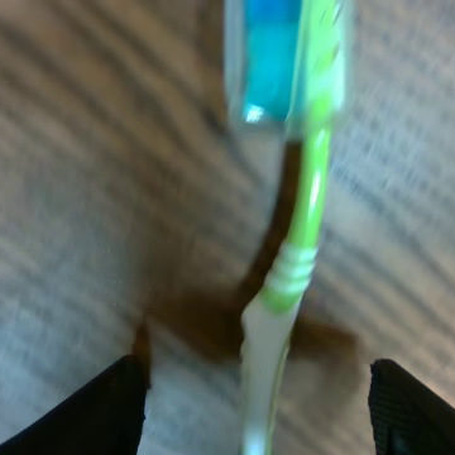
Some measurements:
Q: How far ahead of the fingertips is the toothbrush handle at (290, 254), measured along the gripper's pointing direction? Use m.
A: about 0.010 meters
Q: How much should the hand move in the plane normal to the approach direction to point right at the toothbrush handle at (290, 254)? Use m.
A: right 0.008 meters, up 0.026 meters
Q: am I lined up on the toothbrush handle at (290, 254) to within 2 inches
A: yes
